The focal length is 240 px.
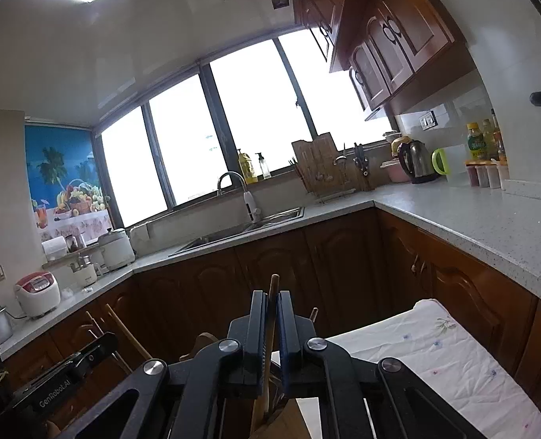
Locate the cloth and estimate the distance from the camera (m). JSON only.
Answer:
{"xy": [440, 362], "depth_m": 0.208}

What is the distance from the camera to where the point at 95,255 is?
1354 mm

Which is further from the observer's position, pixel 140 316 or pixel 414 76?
pixel 140 316

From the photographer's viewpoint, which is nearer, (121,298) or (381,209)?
(381,209)

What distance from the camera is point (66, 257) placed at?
3.719 feet

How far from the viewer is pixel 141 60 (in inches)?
49.30

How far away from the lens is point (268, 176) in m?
1.528

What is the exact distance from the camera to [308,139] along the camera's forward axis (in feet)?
5.122

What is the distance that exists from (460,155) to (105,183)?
2422mm

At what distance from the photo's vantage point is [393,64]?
75.8 cm

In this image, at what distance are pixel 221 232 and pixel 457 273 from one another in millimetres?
1328

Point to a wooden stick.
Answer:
[273,285]

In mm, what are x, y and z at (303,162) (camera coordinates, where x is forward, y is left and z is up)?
(1341, -188, 325)

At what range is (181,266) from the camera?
45.39 inches

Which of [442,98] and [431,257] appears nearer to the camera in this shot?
[431,257]

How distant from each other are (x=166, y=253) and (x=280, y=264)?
30.29 inches

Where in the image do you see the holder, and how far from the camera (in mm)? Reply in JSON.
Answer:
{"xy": [282, 437], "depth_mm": 119}

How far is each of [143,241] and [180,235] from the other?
343 mm

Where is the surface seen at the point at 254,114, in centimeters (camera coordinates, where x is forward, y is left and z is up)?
(158.1, 10.6, 73.4)

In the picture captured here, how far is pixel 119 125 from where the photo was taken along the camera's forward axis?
172.7 cm
